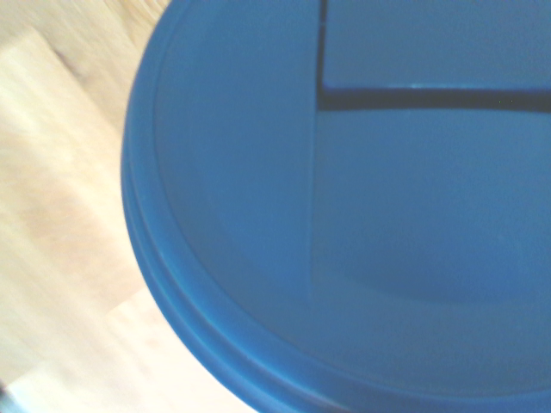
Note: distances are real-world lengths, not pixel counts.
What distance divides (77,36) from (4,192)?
0.426ft

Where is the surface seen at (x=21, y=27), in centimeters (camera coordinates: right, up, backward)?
(-18.5, 12.7, -38.2)

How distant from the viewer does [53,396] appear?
1.428 ft

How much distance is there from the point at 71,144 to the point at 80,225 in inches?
2.50

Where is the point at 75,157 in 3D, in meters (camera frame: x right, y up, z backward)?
(-0.154, 0.034, -0.403)

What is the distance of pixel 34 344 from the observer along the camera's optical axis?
0.42m

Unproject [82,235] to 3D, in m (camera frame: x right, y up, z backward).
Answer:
(-0.153, -0.026, -0.414)

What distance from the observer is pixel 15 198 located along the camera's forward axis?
1.318ft

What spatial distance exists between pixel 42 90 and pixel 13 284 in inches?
6.01

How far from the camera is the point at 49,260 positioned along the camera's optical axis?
1.361 feet

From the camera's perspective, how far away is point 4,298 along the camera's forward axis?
414 mm

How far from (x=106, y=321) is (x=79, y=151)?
13.9 cm

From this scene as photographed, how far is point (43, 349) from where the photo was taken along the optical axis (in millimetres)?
426

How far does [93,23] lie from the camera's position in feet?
1.27

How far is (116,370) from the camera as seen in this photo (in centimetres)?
43.8

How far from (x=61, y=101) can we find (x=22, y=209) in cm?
8.9

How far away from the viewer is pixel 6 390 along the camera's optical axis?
16.89 inches

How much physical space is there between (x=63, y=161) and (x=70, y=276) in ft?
0.30
